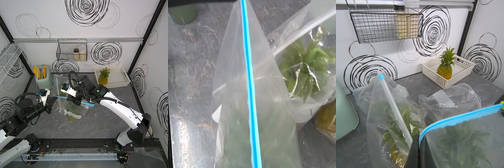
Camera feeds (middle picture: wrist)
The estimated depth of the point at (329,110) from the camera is 32.4 centimeters.
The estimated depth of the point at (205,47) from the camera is 49.8 centimeters.
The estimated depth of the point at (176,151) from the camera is 38.5 centimeters.
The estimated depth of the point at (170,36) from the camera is 51.6 centimeters.
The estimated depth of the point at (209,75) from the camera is 46.1 centimeters.
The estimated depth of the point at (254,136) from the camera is 9.3 centimeters.
